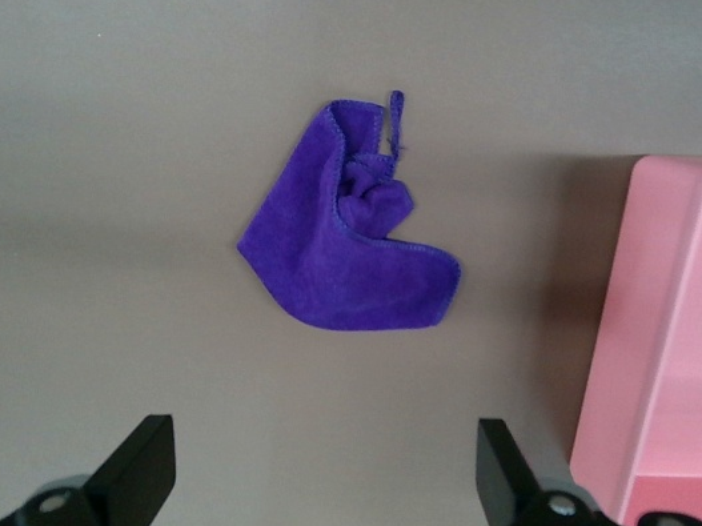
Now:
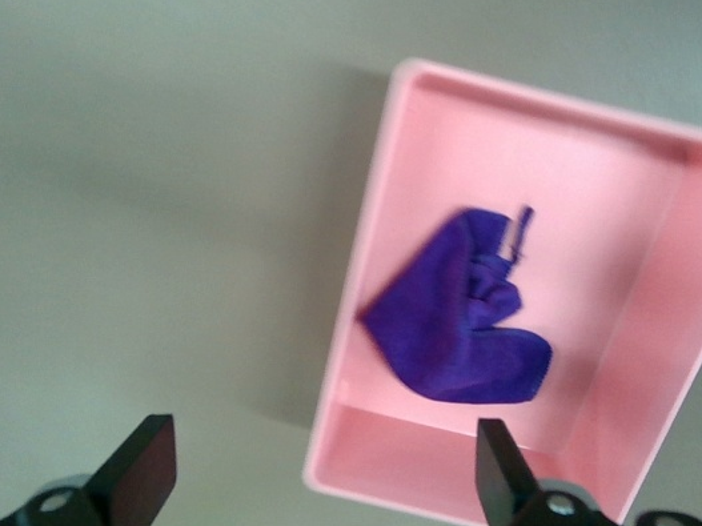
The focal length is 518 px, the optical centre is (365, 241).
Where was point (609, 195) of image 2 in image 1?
out of view
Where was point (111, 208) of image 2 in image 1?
[326, 338]
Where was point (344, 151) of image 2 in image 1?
[567, 237]
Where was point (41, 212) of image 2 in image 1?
[251, 356]
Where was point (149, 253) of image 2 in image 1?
[370, 373]
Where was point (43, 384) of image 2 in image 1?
[264, 518]
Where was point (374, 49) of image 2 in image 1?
[593, 133]
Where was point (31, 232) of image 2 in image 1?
[241, 377]
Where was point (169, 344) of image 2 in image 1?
[396, 454]
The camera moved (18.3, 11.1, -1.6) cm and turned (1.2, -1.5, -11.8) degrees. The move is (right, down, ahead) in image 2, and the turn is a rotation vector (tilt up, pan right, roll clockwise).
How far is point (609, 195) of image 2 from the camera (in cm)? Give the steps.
In image 1: out of view, so can't triangulate
Depth by eye ≈ 41.2 cm
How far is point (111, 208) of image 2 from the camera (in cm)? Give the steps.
In image 1: (326, 338)
Lens distortion: small
Corrected for the turn = (326, 338) rotated by (-1.2, 1.5, 11.8) degrees = (319, 340)
Disparity in x = 319 − 111 = 208 px
Pixels from centre = 319 − 365 = -46 px
Depth = (focal length × move right − pixels from centre × move ahead) ÷ disparity = (518 × 18.3 − (-46) × (-1.6)) ÷ 208 = (9479.4 − 73.6) ÷ 208 = 9405.8 ÷ 208 = 45.2 cm
